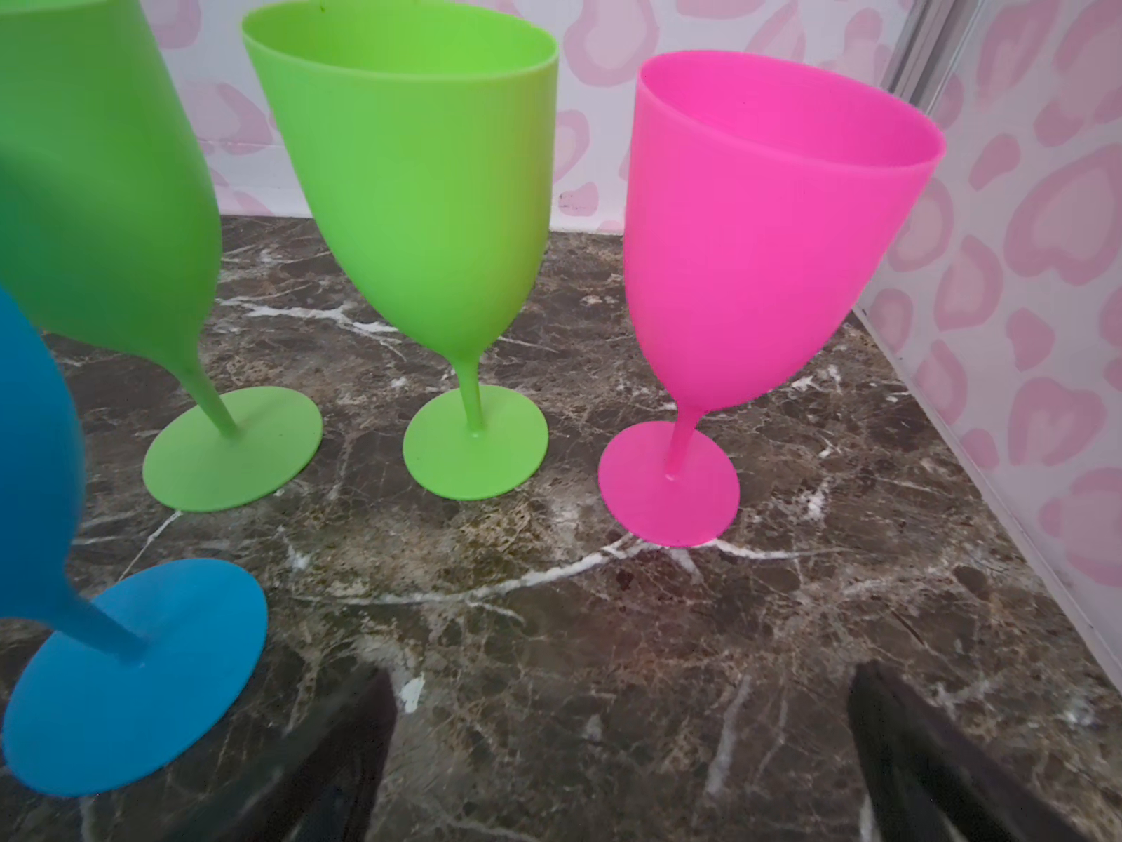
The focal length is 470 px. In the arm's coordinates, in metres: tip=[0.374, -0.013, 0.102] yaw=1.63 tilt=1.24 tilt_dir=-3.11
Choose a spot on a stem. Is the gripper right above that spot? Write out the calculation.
Stem: pixel (686, 422)
Going straight down, the gripper lands at: (592, 784)
Offset right in the picture ~ 0.036 m
Offset up in the picture ~ 0.113 m
Picture right, in the arm's axes = (cos(yaw), sin(yaw)) = (cos(1.63), sin(1.63)) = (-0.059, 0.998)
Picture up, in the arm's axes = (-sin(yaw), cos(yaw)) = (-0.998, -0.059)
Move = offset right * picture right + offset up * picture up = 0.036 * (-0.059, 0.998) + 0.113 * (-0.998, -0.059) = (-0.115, 0.029) m
Goal = tip + move = (0.374, -0.013) + (-0.115, 0.029) = (0.259, 0.016) m
Length of the move = sqrt((-0.115)**2 + 0.029**2) = 0.119 m
Lined up (within 0.02 m)? 0.119 >= 0.02, so no
